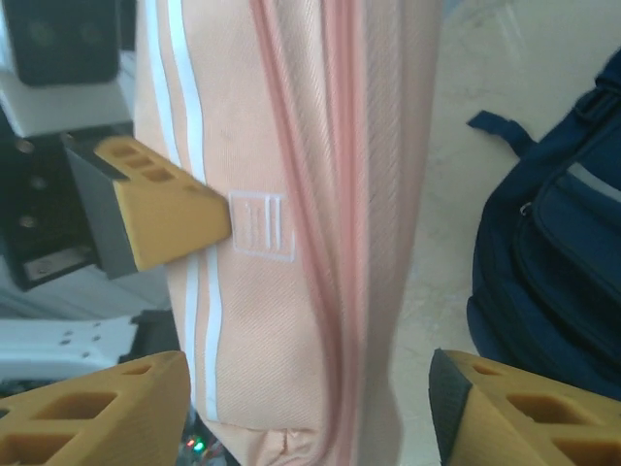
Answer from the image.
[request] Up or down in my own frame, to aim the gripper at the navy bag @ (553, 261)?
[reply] down
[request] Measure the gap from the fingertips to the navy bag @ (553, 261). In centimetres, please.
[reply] 24.0 centimeters
